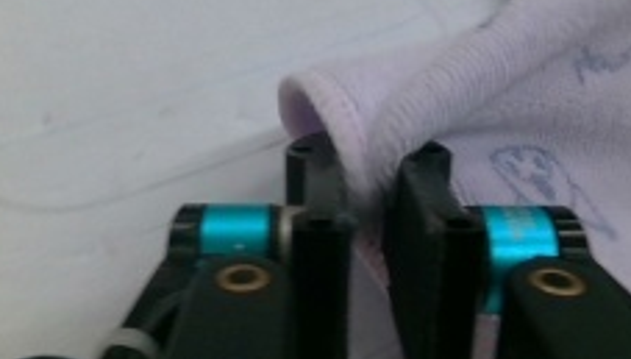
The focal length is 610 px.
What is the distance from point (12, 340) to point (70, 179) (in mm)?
38

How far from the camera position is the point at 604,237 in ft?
0.464

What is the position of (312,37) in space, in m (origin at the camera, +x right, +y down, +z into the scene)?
(-0.001, -0.042, 0.179)

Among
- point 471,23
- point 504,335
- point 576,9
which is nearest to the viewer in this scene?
point 504,335

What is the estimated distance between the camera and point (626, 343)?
62 mm

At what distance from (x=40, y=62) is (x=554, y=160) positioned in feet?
0.435

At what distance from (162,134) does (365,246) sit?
64mm

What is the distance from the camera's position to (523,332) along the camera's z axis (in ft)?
0.223

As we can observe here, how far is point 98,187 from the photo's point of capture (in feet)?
0.448

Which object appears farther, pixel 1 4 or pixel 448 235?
pixel 1 4

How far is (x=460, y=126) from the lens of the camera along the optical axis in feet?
0.427

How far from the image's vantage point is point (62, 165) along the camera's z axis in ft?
0.454

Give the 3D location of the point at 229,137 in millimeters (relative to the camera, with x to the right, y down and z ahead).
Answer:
(-22, -11, 152)

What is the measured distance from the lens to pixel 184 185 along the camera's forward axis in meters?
0.141

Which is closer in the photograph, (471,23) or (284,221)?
(284,221)

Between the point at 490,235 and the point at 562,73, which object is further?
the point at 562,73

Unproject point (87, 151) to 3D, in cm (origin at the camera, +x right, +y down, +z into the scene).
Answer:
(-5.4, -0.7, 14.2)

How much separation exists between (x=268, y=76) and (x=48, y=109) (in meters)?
0.058

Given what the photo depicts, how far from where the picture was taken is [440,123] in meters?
0.115

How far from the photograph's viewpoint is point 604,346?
61mm

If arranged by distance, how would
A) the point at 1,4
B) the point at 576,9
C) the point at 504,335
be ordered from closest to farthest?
the point at 504,335
the point at 576,9
the point at 1,4

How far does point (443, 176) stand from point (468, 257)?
0.060 ft
